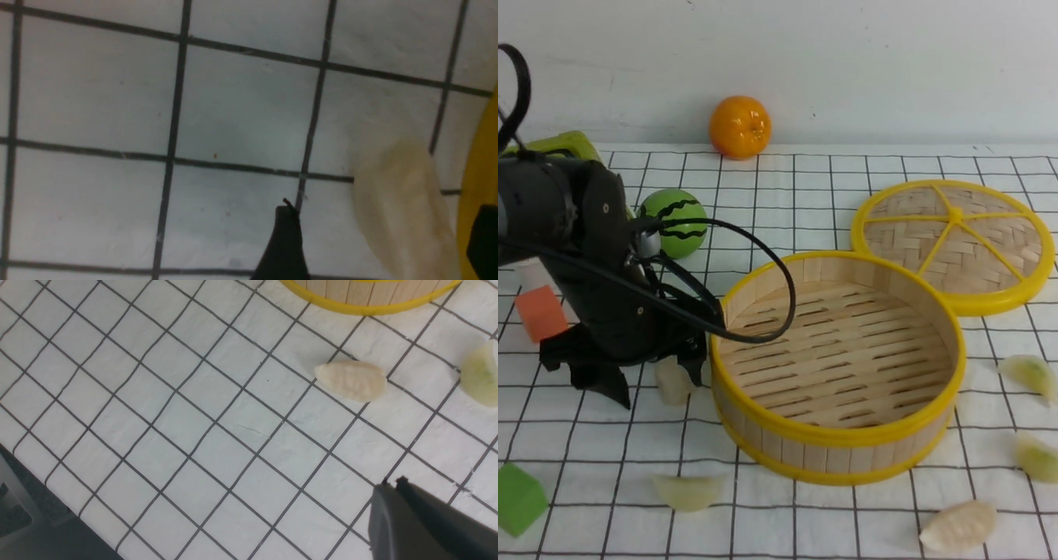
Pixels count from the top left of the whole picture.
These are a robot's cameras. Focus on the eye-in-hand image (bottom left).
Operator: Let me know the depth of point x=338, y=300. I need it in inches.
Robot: approximately 12.0 inches
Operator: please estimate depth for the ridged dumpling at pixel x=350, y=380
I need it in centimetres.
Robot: approximately 29.2 centimetres
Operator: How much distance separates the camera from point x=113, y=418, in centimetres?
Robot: approximately 34.1 centimetres
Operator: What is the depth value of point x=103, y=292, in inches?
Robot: approximately 14.6 inches
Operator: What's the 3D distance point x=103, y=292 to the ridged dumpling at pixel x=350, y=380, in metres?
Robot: approximately 0.270 metres
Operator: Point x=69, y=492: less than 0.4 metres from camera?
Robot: yes
